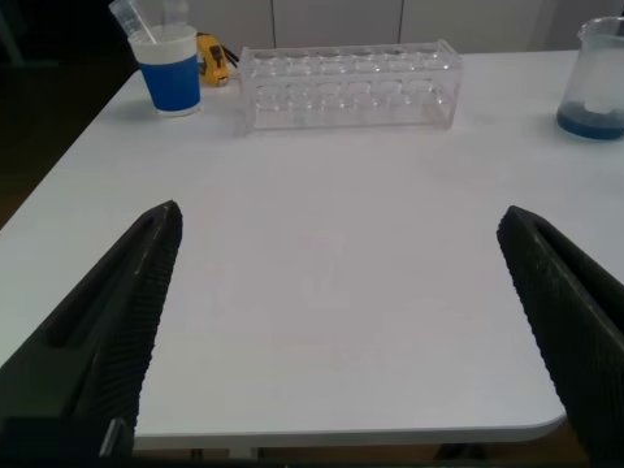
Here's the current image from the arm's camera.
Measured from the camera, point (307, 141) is 46.3cm away.
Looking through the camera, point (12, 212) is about 164.8cm away.
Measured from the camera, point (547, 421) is 22.5cm away.
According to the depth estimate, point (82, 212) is 37.5cm from the camera.
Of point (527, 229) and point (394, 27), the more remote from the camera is point (394, 27).
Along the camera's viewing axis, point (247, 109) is 47.0cm out.
